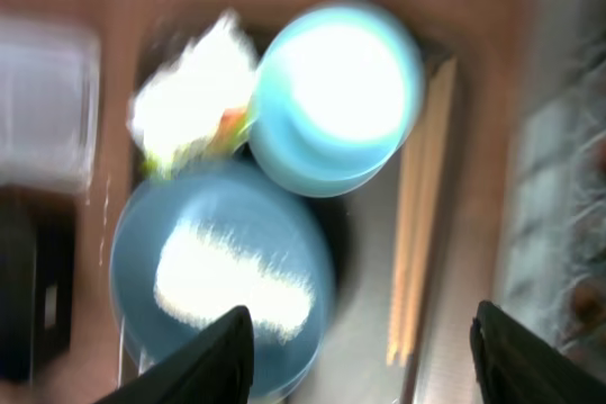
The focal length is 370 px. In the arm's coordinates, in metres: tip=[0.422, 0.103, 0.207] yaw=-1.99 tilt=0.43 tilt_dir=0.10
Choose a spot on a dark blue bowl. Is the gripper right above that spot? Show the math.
Dark blue bowl: at (223, 196)
Going straight down, the gripper lands at: (413, 229)
Error right in the picture ≈ -0.173 m
Error up in the picture ≈ 0.024 m
Picture right, in the arm's axes = (cos(yaw), sin(yaw)) = (cos(-1.99), sin(-1.99)) = (-0.407, -0.913)
Picture up, in the arm's axes = (-sin(yaw), cos(yaw)) = (0.913, -0.407)
Move = error right × picture right + error up × picture up = -0.173 × (-0.407, -0.913) + 0.024 × (0.913, -0.407) = (0.092, 0.148) m
Goal = tip + move = (0.422, 0.103) + (0.092, 0.148) = (0.514, 0.251) m
Length of the move = √(0.092² + 0.148²) = 0.174 m
Lined up (within 0.02 m)? 0.174 ≥ 0.02, so no
